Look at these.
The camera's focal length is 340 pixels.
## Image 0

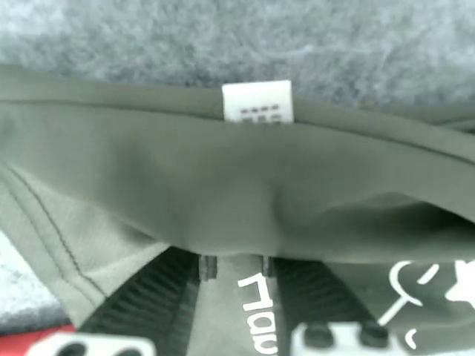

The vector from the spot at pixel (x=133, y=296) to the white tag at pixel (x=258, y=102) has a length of 63 mm.
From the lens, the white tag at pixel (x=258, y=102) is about 89 mm away.
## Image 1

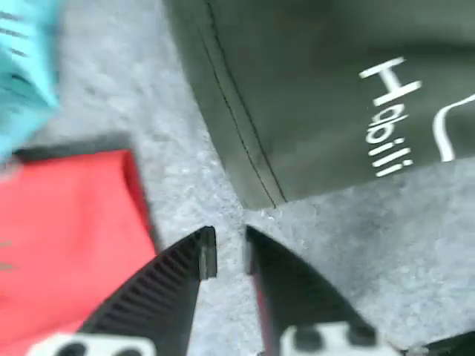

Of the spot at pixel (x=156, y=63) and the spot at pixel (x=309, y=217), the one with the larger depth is the spot at pixel (x=309, y=217).
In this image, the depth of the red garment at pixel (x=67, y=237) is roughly 177 mm.
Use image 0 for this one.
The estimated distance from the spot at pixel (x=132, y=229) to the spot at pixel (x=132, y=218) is 7 mm.
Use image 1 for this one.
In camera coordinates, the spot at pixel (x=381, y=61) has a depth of 156 mm.
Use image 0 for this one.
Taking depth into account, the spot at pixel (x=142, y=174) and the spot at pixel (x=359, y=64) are 69 mm apart.
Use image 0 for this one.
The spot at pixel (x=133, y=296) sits 94 mm from the camera.
